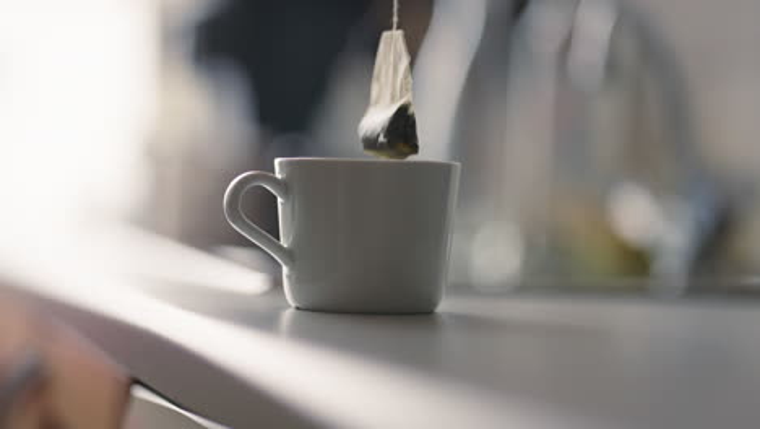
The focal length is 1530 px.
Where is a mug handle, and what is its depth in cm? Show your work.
Position in the image: (246, 223)
Edges: (242, 174), (283, 265)
Apparent size = sqrt((283 - 242)**2 + (265 - 174)**2) = 100 px
Actual size ~ 4.8 cm
Depth = focal length * actual size / apparent size = 1530 * 4.8 / 100 = 73.4 cm
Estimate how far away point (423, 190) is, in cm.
71.9
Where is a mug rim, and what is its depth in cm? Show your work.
Position in the image: (361, 161)
Edges: (275, 160), (458, 163)
Apparent size = sqrt((458 - 275)**2 + (163 - 160)**2) = 183 px
Actual size ~ 8.7 cm
Depth = focal length * actual size / apparent size = 1530 * 8.7 / 183 = 72.7 cm
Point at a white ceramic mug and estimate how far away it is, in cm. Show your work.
Position in the image: (356, 231)
Edges: (224, 210), (449, 246)
Apparent size = sqrt((449 - 224)**2 + (246 - 210)**2) = 228 px
Actual size ~ 10.7 cm
Depth = focal length * actual size / apparent size = 1530 * 10.7 / 228 = 71.8 cm
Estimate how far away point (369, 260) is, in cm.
71.4
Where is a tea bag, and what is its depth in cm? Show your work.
Position in the image: (390, 103)
Edges: (388, 156), (393, 30)
Apparent size = sqrt((393 - 388)**2 + (156 - 30)**2) = 126 px
Actual size ~ 6.0 cm
Depth = focal length * actual size / apparent size = 1530 * 6.0 / 126 = 72.9 cm
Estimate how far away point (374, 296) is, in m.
0.71
